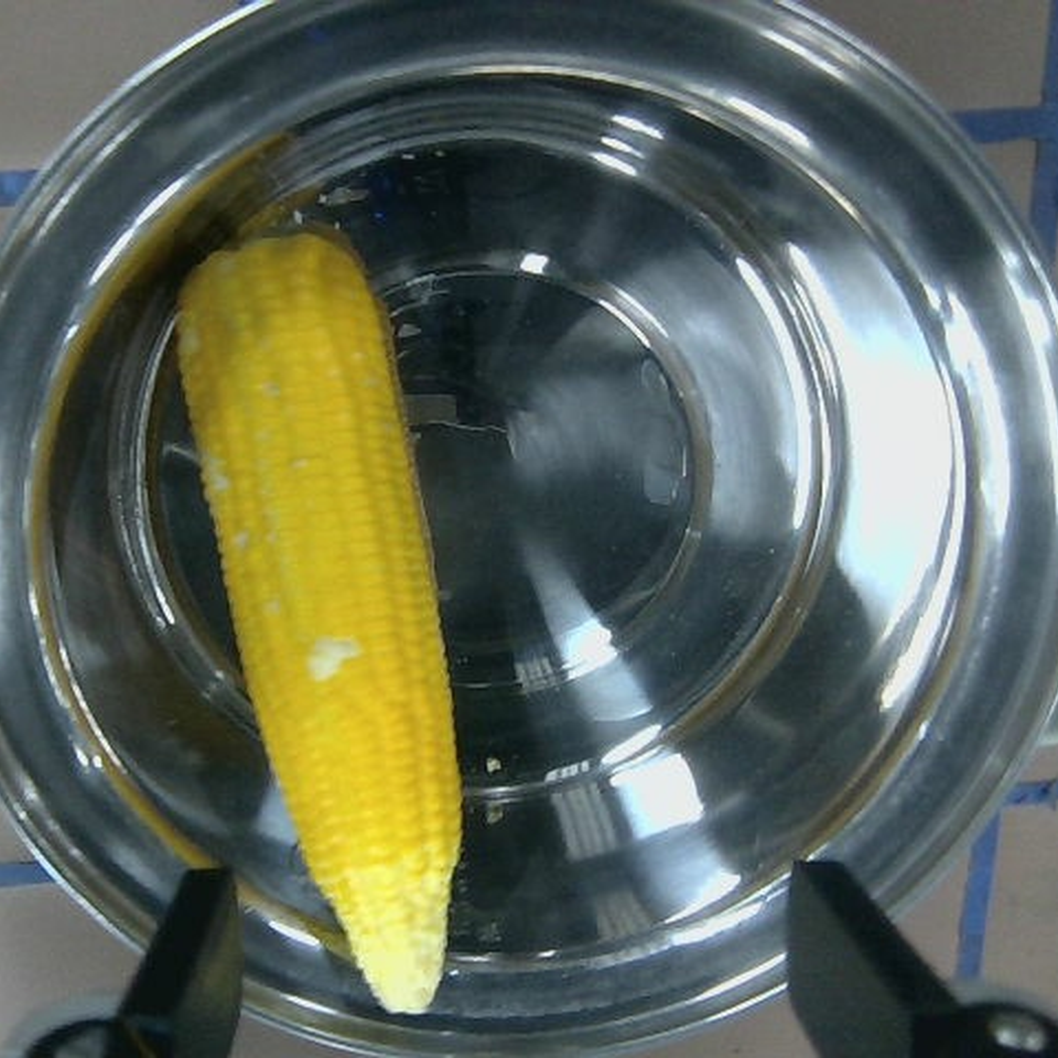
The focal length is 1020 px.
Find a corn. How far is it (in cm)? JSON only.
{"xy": [281, 331], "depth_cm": 20.8}
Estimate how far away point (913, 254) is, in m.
0.203
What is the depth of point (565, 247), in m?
0.280
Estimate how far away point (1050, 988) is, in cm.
40.7
